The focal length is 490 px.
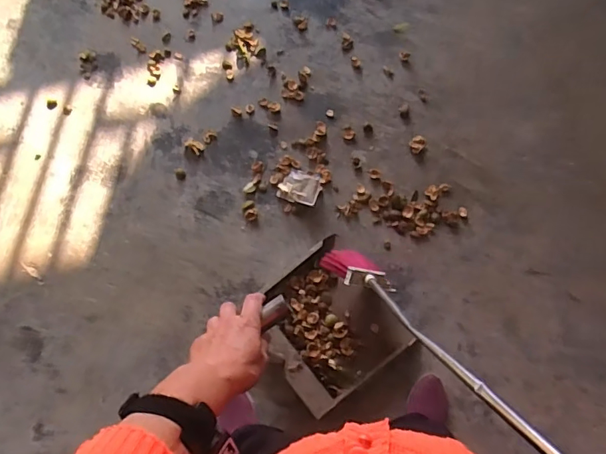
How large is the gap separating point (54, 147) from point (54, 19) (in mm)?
393

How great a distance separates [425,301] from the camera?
4.074 ft

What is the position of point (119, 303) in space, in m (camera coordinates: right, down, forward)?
(-0.495, 0.207, 1.327)

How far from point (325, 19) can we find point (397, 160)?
46.6 cm

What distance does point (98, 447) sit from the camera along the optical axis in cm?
32.7

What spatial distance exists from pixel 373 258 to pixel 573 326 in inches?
20.78

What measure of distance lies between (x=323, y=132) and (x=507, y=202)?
1.683 feet

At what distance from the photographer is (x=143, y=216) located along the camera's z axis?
1.338 metres

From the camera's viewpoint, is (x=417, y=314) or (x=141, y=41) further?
(x=141, y=41)

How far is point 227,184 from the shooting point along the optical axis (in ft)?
4.382

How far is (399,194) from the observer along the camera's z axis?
128.5cm

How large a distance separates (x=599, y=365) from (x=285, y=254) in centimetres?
82.7

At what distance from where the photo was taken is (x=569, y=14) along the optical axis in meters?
1.340

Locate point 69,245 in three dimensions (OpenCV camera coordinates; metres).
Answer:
(-0.637, 0.050, 1.339)

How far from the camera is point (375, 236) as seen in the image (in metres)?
1.284

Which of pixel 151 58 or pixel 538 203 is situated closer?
pixel 538 203

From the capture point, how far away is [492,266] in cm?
118.6

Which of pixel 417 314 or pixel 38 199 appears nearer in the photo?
pixel 417 314

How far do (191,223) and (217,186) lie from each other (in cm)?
12.3

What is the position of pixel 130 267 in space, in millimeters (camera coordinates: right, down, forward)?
(-465, 110, 1325)

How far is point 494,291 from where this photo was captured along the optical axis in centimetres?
119.5
